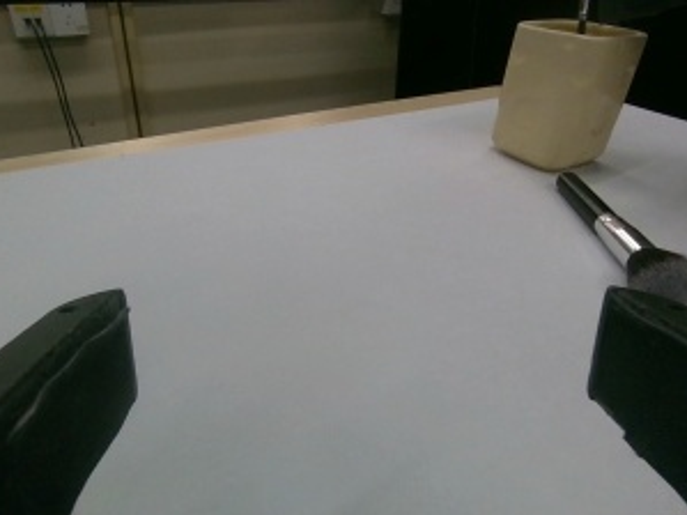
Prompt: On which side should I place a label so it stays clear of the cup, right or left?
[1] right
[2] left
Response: 2

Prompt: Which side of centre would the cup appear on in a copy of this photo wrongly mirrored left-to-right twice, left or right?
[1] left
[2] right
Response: 2

